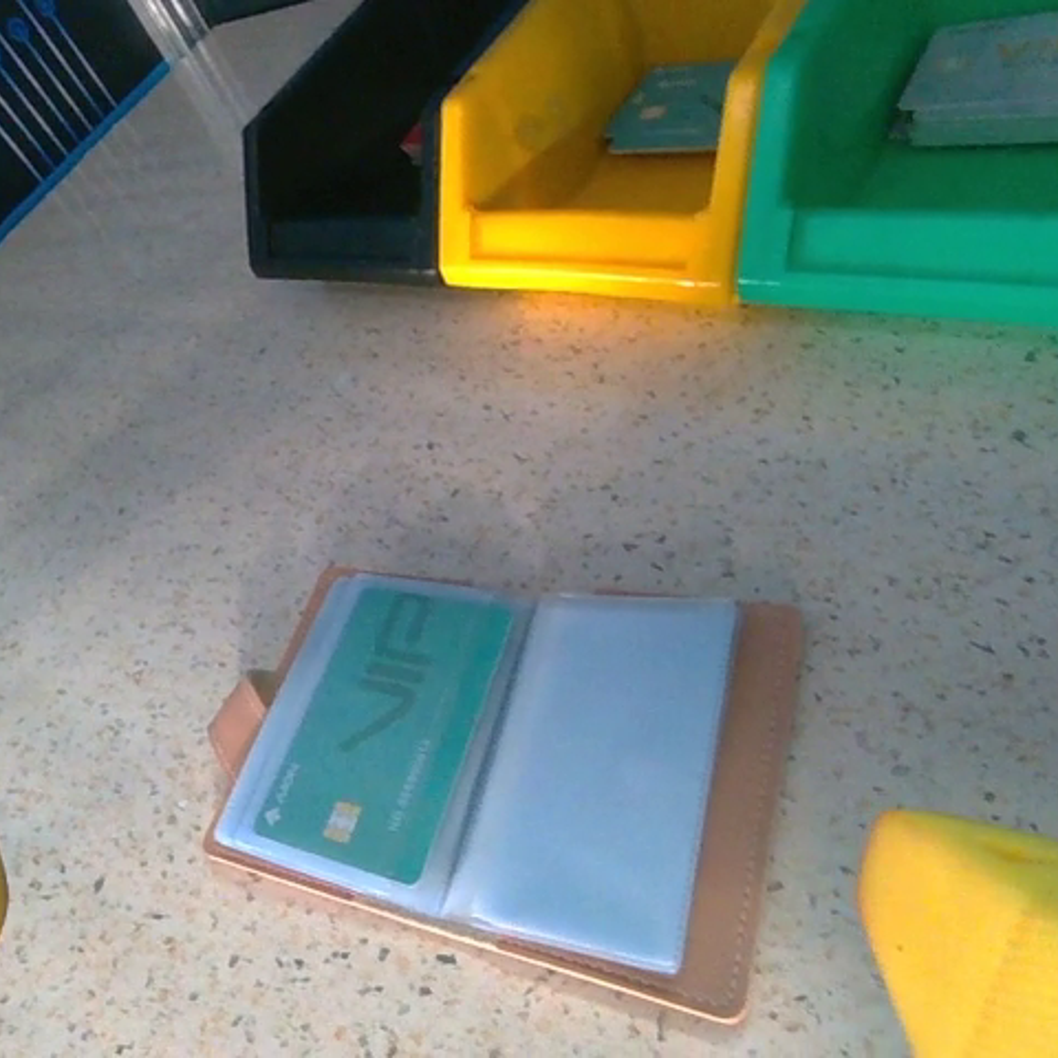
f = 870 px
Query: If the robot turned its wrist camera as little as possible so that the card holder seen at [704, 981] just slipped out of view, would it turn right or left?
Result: Left
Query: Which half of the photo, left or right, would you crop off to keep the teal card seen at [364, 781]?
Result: Right
